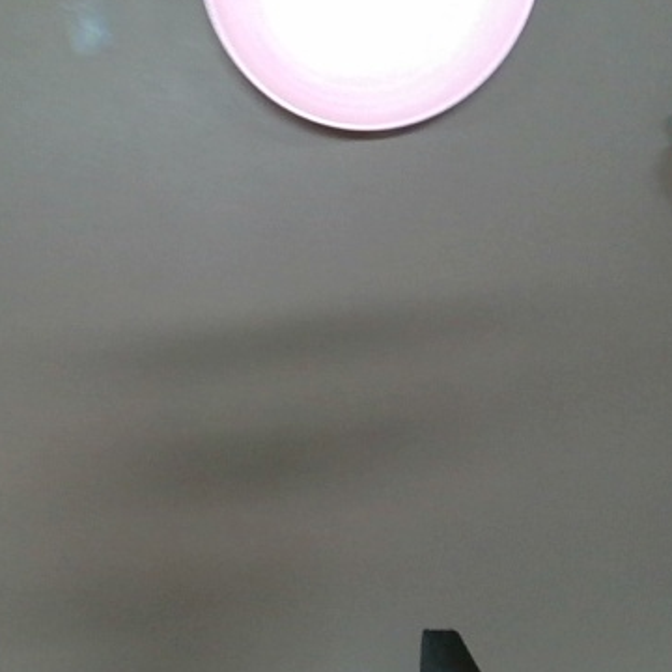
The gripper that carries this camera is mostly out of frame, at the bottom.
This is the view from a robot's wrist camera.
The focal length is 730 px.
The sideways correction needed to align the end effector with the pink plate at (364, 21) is 0.076 metres to the right.
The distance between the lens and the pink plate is 0.439 metres.
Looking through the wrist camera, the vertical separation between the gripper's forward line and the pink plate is 0.250 metres up.
